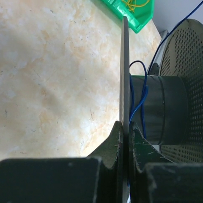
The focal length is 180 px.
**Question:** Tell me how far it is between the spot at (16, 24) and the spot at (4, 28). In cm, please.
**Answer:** I'd say 2.3 cm.

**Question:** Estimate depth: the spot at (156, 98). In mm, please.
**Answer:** Somewhere near 164 mm.

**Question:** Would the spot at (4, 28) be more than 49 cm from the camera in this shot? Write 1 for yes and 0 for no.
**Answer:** 0

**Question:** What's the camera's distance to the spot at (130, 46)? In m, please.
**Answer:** Its depth is about 0.561 m.

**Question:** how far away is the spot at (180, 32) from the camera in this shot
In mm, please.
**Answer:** Looks like 175 mm.

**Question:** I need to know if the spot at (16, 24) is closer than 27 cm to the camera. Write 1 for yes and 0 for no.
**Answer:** 0

